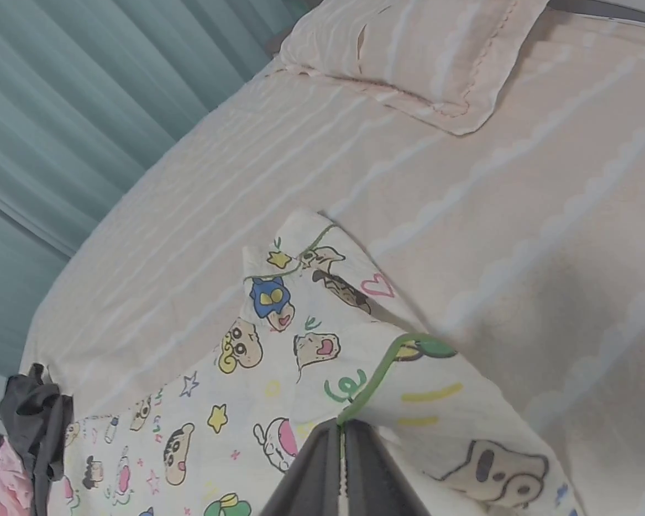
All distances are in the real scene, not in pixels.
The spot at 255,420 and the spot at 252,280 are 11.3 cm apart.
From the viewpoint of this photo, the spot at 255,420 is 18.7 cm away.
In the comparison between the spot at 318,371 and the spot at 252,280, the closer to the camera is the spot at 318,371.
